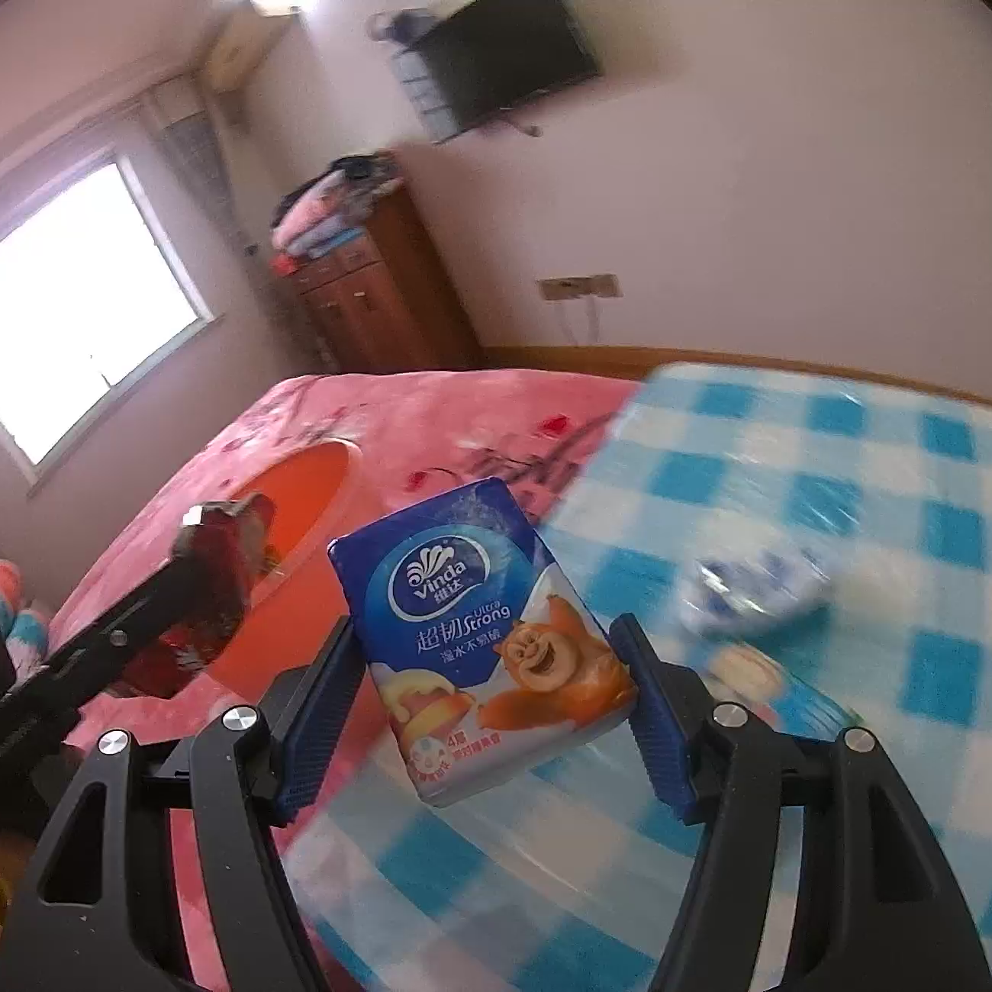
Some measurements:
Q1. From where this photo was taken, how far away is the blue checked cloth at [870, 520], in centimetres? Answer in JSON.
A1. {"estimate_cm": 25.1}

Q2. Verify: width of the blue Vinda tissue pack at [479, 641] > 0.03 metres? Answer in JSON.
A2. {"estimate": true}

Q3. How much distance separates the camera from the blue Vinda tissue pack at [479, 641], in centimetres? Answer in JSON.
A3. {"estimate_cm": 10.0}

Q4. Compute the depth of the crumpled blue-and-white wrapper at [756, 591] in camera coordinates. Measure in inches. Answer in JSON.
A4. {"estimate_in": 9.5}

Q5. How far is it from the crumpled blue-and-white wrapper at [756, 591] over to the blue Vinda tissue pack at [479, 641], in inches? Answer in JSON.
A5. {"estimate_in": 8.3}

